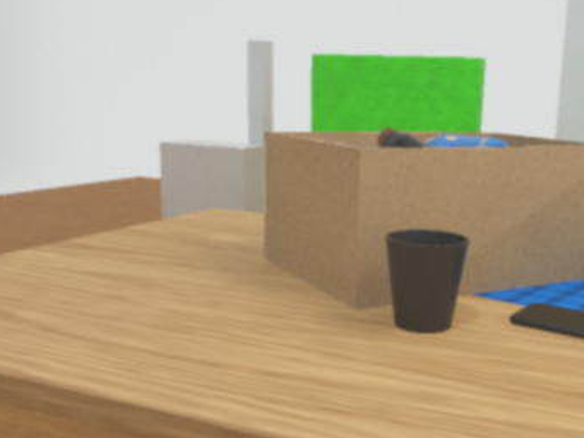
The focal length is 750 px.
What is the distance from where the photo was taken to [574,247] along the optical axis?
0.901 m

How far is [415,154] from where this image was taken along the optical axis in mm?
784

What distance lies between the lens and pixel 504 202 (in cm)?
84.3

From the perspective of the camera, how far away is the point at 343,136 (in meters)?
1.029

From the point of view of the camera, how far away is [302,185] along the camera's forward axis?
89.2 cm

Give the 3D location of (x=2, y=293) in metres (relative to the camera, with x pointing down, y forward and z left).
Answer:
(0.082, 0.849, 0.309)

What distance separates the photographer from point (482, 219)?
83.4 cm

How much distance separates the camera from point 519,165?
0.843 metres

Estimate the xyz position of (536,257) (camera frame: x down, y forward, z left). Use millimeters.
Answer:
(45, 878, -296)

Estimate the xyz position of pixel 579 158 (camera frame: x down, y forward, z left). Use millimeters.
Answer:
(-76, 879, -348)

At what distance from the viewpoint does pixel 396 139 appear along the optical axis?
92.3cm

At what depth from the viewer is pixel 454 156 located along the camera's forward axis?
2.639 feet
